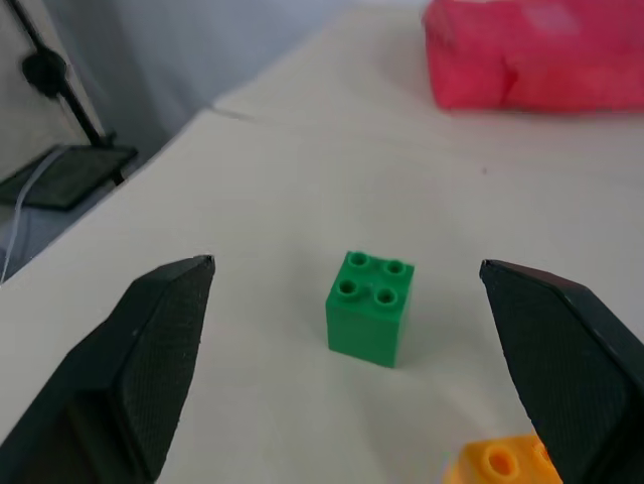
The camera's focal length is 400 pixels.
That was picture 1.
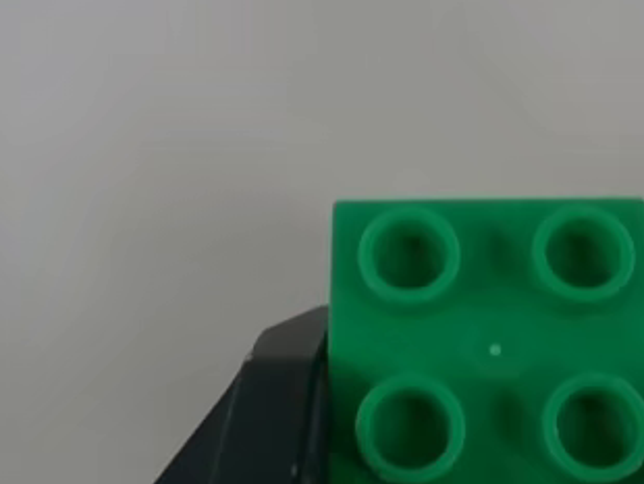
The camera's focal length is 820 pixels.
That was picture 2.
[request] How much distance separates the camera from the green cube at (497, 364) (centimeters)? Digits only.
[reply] 7.6
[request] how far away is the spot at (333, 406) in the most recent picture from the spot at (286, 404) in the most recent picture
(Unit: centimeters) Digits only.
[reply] 0.8
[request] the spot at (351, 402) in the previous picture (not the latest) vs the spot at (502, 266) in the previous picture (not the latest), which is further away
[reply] spot at (351, 402) in the previous picture (not the latest)
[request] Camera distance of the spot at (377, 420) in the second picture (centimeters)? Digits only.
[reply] 7.5
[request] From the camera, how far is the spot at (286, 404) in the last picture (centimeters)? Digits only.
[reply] 7.0
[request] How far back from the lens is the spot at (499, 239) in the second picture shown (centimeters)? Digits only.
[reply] 7.9
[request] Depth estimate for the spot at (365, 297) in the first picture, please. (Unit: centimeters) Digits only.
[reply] 15.3
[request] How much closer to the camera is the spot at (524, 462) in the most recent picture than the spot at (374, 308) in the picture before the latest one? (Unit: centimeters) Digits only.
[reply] 7.5
